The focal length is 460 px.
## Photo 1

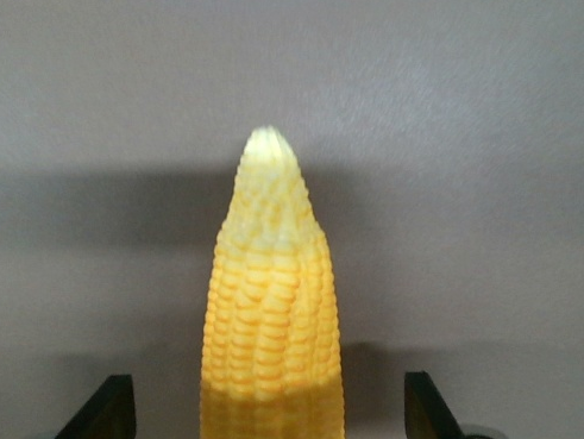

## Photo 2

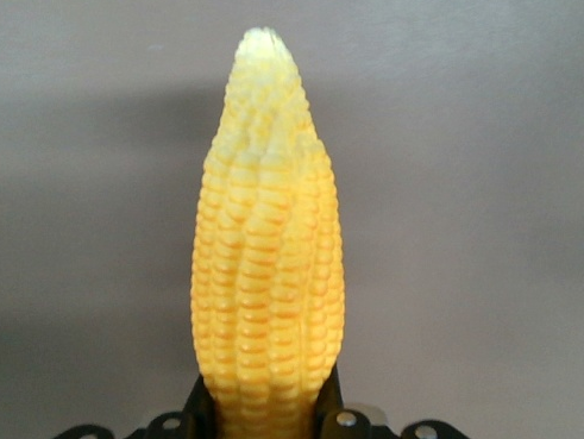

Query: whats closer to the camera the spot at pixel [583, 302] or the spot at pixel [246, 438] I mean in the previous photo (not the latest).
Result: The spot at pixel [246, 438]
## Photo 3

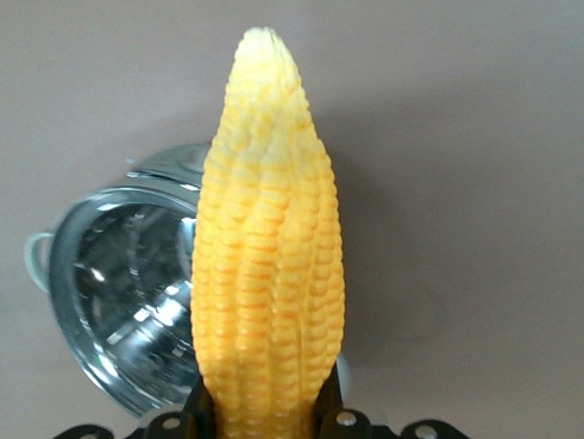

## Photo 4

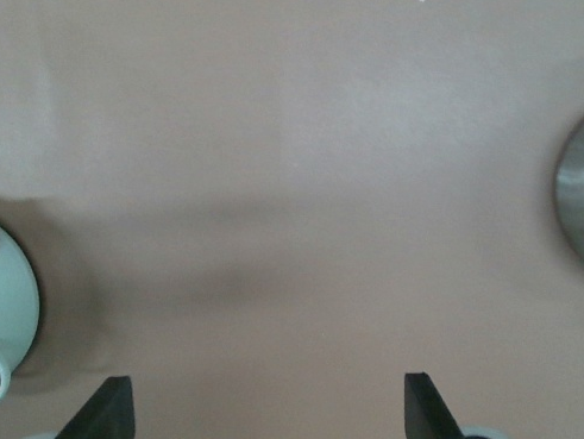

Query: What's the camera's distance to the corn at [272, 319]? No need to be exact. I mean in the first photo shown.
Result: 13 cm
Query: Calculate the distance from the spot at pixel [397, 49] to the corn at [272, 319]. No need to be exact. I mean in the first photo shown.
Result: 10 cm
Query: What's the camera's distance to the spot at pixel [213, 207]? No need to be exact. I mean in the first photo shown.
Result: 16 cm
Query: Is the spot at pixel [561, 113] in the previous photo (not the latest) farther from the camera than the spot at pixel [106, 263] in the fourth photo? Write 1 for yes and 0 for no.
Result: 0
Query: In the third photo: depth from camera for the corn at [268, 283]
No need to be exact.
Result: 11 cm
